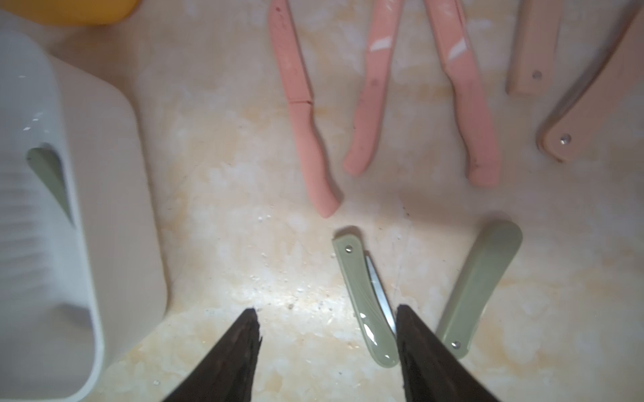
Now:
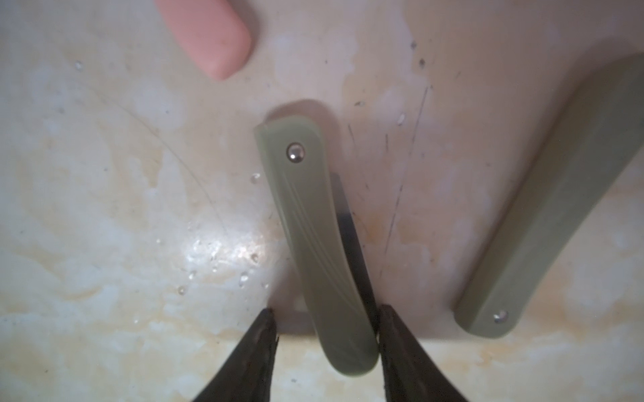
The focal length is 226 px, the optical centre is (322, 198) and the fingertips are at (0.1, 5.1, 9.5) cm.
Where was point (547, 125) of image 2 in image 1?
[470, 245]
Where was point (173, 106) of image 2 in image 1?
[303, 223]
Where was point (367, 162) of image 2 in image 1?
[384, 254]
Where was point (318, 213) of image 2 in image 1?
[360, 275]
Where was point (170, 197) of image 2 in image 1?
[295, 260]
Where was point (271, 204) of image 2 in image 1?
[338, 269]
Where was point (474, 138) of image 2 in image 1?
[435, 247]
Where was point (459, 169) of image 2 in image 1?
[429, 261]
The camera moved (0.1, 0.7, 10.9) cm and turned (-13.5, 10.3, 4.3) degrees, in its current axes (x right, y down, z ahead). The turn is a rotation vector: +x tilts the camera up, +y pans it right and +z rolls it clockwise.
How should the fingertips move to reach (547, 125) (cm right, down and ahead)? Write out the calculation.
Match in image 1: (470, 245)
Lens distortion: small
Without the rotation = (470, 245) rotated by (13.5, -10.3, -4.3) degrees = (417, 181)
Parallax in x = 417 - 547 = -130 px
Pixels from centre = 417 - 322 = 95 px
Depth = (focal length * move right - pixels from centre * move ahead) / parallax = (226 * 0.1 - 95 * 10.9) / (-130) = (22.6 - 1035.5) / (-130) = -1012.9 / (-130) = 7.8 cm
Right of the camera: about 7.8 cm
Down from the camera: about -2.4 cm
Offset = (right, down, depth) - fingertips = (7.8, -2.4, 7.8) - (0.1, 5.1, 9.5) = (7.7, -7.5, -1.7) cm
Between the fingers? no
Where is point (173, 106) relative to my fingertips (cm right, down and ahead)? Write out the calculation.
Match in image 1: (303, 223)
Lens distortion: small
Without the rotation = (303, 223) rotated by (13.5, -10.3, -4.3) degrees = (261, 172)
Parallax in x = 261 - 173 = 88 px
Pixels from centre = 261 - 322 = -61 px
Depth = (focal length * move right - pixels from centre * move ahead) / parallax = (226 * 0.1 - (-61) * 10.9) / 88 = (22.6 - (-664.9)) / 88 = 687.5 / 88 = 7.8 cm
Right of the camera: about -5.2 cm
Down from the camera: about -3.0 cm
Offset = (right, down, depth) - fingertips = (-5.2, -3.0, 7.8) - (0.1, 5.1, 9.5) = (-5.3, -8.1, -1.7) cm
Between the fingers? no
